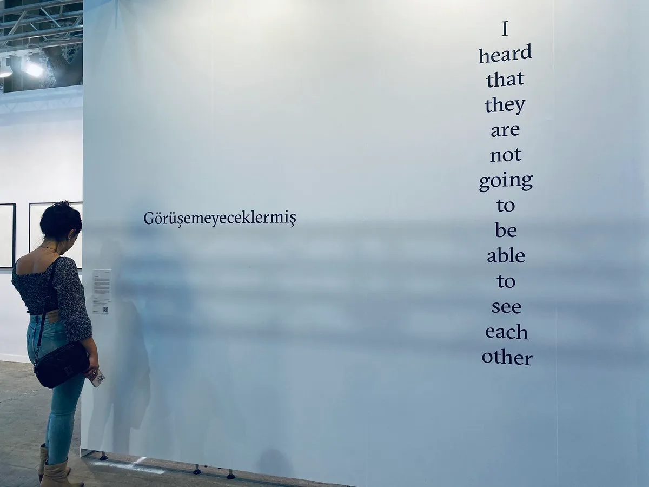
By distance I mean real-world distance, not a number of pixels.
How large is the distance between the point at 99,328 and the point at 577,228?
9.87 ft

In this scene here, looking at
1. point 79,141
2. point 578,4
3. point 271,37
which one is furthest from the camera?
point 79,141

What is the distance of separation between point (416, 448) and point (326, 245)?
4.05 ft

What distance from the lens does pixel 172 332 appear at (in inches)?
104

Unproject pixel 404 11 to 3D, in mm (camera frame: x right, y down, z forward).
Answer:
(453, -1307, 2285)

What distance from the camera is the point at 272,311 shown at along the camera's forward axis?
2.46 metres

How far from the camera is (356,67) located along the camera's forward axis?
236 cm

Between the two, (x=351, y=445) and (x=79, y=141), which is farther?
(x=79, y=141)

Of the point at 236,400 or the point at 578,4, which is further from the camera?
the point at 236,400

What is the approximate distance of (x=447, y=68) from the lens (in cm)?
224

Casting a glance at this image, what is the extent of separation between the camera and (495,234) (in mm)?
2162

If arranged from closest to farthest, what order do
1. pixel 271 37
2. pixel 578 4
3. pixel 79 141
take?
pixel 578 4
pixel 271 37
pixel 79 141

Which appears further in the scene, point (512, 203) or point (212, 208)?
point (212, 208)

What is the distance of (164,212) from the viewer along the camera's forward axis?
267 cm

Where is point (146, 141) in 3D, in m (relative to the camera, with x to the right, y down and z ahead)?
(-1.19, -0.68, 2.71)

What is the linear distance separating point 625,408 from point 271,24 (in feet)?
9.45

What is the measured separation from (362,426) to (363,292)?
2.52 ft

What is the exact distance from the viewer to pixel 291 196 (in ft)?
8.02

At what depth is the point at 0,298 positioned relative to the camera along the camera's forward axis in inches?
209

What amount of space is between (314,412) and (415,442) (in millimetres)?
594

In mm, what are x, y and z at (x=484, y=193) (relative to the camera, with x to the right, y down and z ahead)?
(861, -267, 2184)

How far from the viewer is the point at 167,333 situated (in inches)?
104

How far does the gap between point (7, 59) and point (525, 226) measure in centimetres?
727
